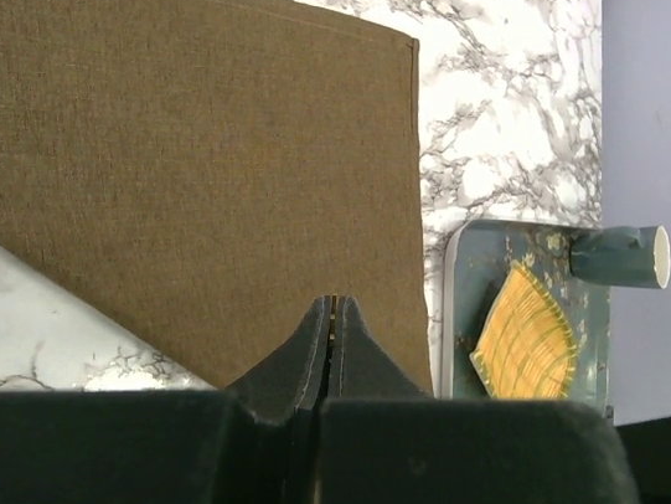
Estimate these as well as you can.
what is distance of the spot at pixel <486, 227> to the camera Answer: I'd estimate 52.8 centimeters.
How much farther into the scene does the spot at pixel <478, 86> lie than the spot at pixel <194, 215>? Answer: That's about 21.5 centimeters.
For this image, is the camera closer to the spot at pixel <371, 373> or not, when compared with the spot at pixel <535, 166>? Answer: Yes.
Give me the depth of the spot at pixel <182, 138>. Answer: 29.5 centimeters, roughly.
is the spot at pixel <278, 186> further away than 20 centimeters from cam Answer: Yes.
How long would a straight line from the spot at pixel <486, 227> to the spot at pixel <182, 138> be? Answer: About 35.0 centimeters.
What distance separates the spot at pixel <194, 215> from the spot at pixel <535, 166>? Answer: Close to 47.1 centimeters.
What's the 3D distance the spot at pixel <478, 86> to the spot at pixel <278, 186>? Answer: Best guess: 29.3 centimeters.
